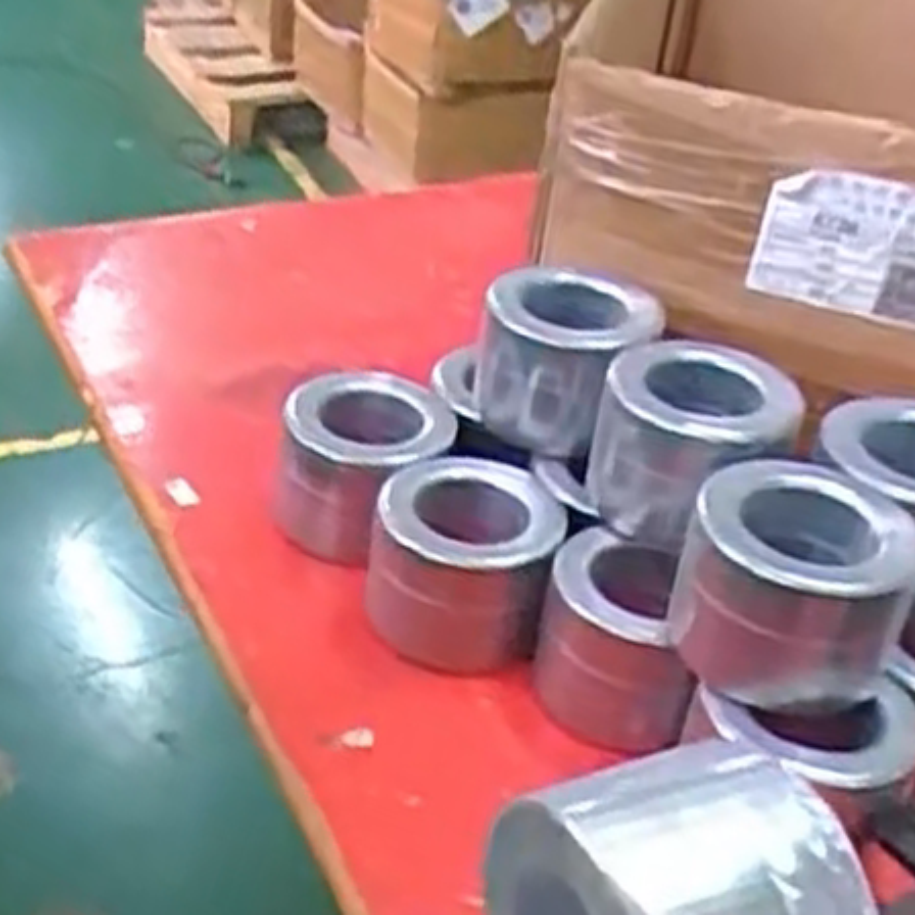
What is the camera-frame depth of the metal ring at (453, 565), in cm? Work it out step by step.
Opposite edges: (465, 456), (465, 674)
True size across the view: about 8.3 cm
Size in pixels = 674 - 456 = 218 px
Focal length: about 1460 px
Distance = focal length * true size / size in pixels = 1460 * 8.3 / 218 = 55.6 cm
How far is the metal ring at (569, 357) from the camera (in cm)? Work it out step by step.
Opposite edges: (564, 267), (564, 459)
True size across the view: about 7.7 cm
Size in pixels = 459 - 267 = 192 px
Distance = focal length * true size / size in pixels = 1460 * 7.7 / 192 = 58.6 cm
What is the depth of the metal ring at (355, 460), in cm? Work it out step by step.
Opposite edges: (359, 370), (359, 567)
True size across the view: about 8.2 cm
Size in pixels = 567 - 370 = 197 px
Distance = focal length * true size / size in pixels = 1460 * 8.2 / 197 = 60.8 cm
